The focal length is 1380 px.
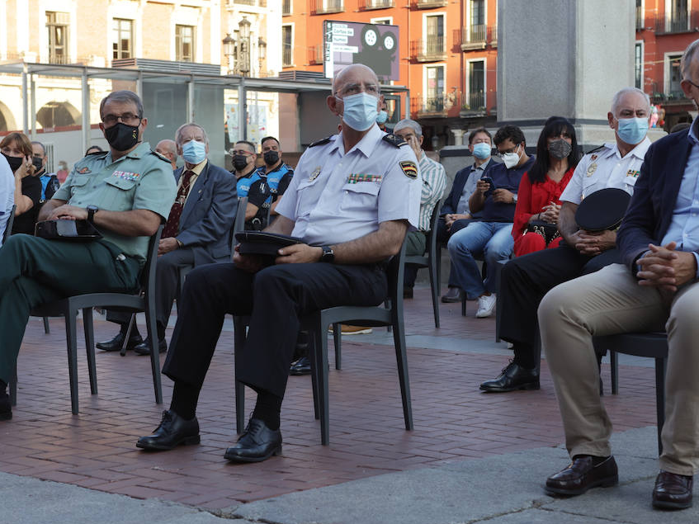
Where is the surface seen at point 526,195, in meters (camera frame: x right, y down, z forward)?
(1.02, -0.38, 7.93)

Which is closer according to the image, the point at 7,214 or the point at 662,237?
the point at 662,237

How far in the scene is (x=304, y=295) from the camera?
5284mm

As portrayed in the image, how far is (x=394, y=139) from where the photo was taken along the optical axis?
18.9ft

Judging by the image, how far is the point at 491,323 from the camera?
10338 mm

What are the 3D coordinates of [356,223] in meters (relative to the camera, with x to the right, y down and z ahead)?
(0.03, -0.16, 5.71)

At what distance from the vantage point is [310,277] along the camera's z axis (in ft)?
17.5

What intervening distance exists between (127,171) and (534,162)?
97.2 inches

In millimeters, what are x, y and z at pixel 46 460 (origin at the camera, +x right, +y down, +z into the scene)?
(-1156, 759, 5268)

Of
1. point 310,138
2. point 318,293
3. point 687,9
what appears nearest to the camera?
point 318,293

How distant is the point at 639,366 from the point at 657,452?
2.75 metres

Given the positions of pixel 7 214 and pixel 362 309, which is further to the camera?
pixel 7 214

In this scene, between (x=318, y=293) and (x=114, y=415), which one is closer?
(x=318, y=293)

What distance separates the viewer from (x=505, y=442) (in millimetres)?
5525

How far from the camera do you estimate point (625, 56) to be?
11.7m

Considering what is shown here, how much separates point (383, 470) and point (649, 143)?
314 centimetres

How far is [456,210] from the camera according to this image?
12.3 metres

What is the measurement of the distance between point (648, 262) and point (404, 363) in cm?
155

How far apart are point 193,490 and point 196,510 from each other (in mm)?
324

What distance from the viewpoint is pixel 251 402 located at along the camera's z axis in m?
6.67

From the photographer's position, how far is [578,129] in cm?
1126

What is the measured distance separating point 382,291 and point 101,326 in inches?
220

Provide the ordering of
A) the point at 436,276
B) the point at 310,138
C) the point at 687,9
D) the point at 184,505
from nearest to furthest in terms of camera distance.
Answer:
the point at 184,505 → the point at 436,276 → the point at 310,138 → the point at 687,9
